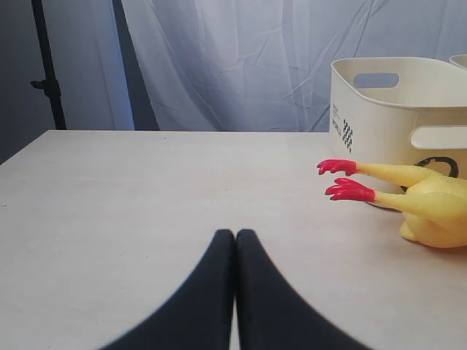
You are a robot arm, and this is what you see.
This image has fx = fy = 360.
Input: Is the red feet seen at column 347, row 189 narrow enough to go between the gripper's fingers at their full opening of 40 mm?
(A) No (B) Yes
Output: B
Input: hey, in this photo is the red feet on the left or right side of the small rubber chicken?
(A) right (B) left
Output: B
